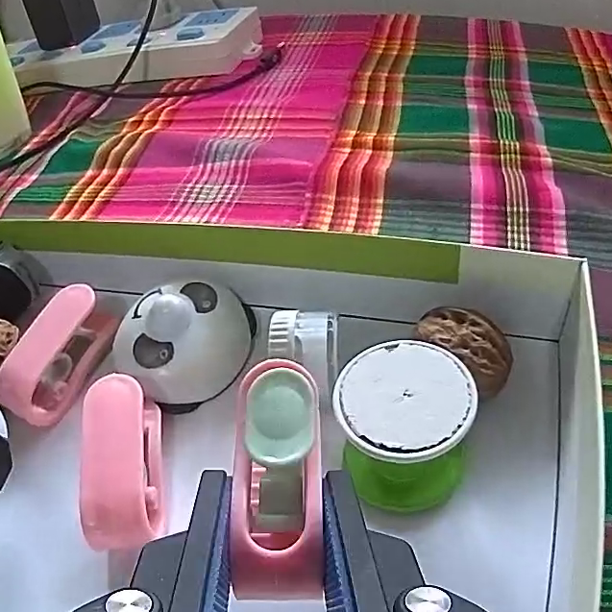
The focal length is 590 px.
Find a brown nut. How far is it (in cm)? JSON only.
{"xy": [462, 332], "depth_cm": 15.4}
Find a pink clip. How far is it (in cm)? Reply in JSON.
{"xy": [40, 376], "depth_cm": 17.4}
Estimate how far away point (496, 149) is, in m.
0.253
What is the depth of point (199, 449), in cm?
17.2
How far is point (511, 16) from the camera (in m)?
0.440
